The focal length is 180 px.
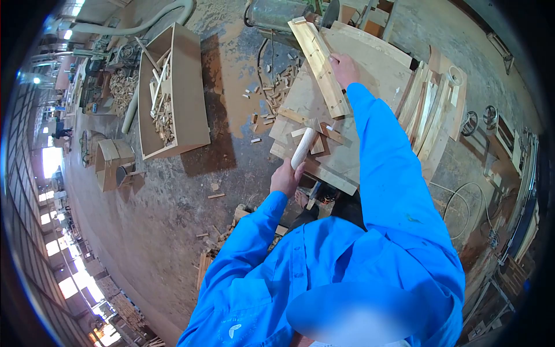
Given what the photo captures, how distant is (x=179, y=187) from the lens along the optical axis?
1.823 metres

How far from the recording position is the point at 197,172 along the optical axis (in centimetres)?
171.5

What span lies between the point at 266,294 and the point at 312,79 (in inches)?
23.78

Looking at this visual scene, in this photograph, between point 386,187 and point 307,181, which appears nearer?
point 386,187

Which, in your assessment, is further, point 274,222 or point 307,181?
point 307,181

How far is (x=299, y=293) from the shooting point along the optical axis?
220mm

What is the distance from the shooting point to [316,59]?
50.3 cm

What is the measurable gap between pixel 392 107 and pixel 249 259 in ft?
2.078

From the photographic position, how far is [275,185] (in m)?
0.558

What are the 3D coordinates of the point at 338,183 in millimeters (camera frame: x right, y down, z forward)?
(208, 29, 595)

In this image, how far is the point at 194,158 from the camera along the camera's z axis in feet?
5.558

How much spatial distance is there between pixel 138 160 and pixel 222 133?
161.0cm

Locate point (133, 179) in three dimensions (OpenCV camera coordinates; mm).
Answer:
(-2220, 64, 2068)

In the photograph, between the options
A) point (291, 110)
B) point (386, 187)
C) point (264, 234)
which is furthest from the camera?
point (291, 110)

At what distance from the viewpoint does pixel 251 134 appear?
1.480 m

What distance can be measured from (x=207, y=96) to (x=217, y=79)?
0.203 meters

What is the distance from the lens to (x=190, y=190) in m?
1.781

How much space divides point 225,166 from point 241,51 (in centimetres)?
115.4

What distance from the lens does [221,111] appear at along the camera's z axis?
59.80 inches

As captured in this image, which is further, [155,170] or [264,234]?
[155,170]

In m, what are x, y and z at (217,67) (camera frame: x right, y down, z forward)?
(-0.620, -1.085, 1.486)

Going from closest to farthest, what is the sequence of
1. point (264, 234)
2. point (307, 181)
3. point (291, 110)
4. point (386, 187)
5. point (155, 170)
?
point (386, 187) < point (264, 234) < point (291, 110) < point (307, 181) < point (155, 170)

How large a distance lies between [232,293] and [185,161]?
1.800 meters
